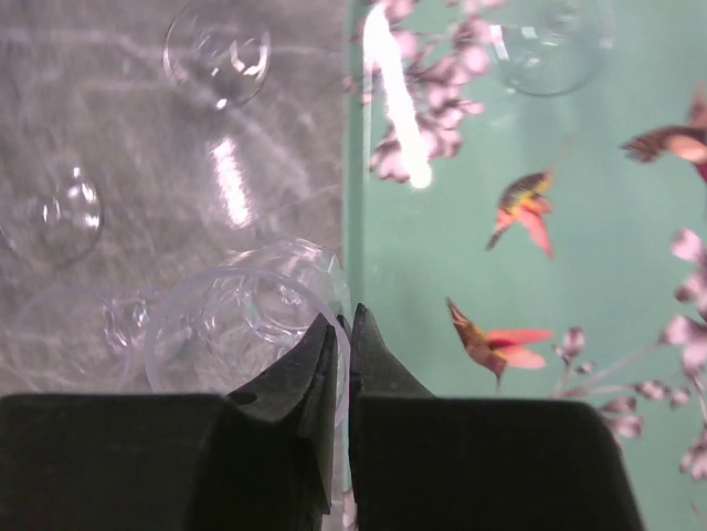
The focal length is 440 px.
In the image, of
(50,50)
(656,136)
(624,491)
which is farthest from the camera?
(50,50)

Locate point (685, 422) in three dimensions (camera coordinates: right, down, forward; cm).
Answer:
(20.2, 9.9, 26.9)

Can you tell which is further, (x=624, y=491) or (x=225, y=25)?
(x=225, y=25)

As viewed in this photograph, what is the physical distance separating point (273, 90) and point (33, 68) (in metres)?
0.160

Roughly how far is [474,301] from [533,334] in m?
0.042

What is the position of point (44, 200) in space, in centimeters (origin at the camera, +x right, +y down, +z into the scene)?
(-21.2, -4.2, 28.7)

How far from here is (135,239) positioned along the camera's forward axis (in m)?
0.286

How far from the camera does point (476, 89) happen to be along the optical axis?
26.1 cm

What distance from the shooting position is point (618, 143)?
258 millimetres

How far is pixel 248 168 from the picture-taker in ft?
0.911

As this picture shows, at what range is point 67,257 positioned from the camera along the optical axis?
0.290m

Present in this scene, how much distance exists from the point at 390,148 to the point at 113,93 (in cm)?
18.4

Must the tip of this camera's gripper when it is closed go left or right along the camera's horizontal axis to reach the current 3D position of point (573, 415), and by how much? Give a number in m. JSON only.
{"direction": "right", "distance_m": 0.022}

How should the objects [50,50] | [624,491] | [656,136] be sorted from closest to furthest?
1. [624,491]
2. [656,136]
3. [50,50]

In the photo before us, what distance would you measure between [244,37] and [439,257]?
0.184 metres

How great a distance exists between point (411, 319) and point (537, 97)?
0.505 feet

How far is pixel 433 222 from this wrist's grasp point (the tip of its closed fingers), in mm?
136

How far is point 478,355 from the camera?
0.896ft

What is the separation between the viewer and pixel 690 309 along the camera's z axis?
0.263m

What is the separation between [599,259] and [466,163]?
100 mm

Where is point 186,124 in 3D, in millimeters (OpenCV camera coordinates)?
(-113, -89, 278)

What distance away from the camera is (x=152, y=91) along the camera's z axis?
0.910 ft

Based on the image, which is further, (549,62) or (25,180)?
(25,180)

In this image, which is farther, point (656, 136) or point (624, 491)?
point (656, 136)

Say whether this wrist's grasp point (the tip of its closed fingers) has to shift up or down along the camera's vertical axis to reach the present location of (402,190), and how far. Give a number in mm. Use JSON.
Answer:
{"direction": "up", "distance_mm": 63}

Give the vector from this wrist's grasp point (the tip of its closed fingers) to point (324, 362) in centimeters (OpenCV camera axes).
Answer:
(-0.3, 0.3, -5.4)

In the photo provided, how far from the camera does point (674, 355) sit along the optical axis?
0.266 metres
